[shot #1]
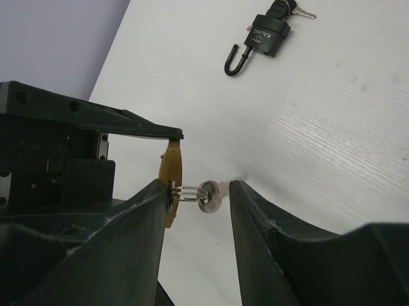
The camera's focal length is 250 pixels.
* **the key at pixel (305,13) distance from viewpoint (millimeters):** 359
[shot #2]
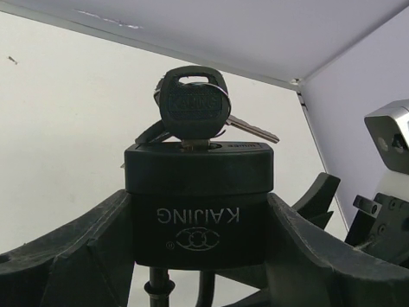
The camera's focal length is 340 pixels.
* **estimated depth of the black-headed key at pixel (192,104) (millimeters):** 131
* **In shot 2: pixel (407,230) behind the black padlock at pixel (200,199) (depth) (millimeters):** 21
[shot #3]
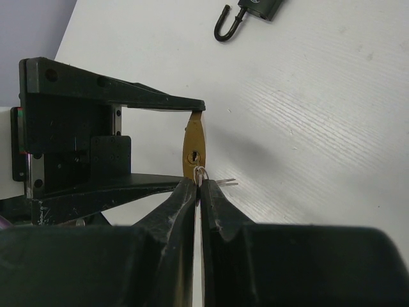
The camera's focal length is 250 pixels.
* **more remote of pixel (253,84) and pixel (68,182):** pixel (253,84)
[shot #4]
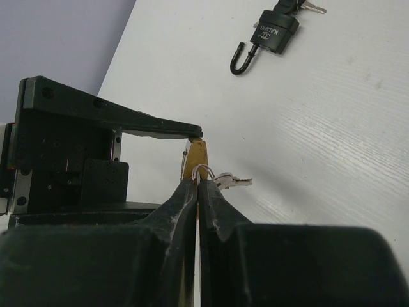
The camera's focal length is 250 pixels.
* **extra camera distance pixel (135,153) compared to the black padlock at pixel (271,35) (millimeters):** 209
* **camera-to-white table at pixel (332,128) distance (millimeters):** 307
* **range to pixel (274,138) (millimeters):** 353
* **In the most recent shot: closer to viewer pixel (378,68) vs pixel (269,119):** pixel (378,68)
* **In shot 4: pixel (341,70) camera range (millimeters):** 310
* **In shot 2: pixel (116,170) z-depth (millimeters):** 416
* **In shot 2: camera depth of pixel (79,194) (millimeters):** 376
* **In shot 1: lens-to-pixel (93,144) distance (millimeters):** 235
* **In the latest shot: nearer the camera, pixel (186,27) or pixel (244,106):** pixel (244,106)
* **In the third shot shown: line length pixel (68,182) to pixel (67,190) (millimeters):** 15
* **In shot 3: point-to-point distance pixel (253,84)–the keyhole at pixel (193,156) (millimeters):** 214
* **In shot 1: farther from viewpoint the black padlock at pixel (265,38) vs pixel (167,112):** pixel (167,112)
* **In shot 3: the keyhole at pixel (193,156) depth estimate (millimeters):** 180
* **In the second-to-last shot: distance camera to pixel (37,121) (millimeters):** 163
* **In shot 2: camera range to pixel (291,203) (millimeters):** 588
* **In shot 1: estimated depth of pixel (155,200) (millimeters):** 106
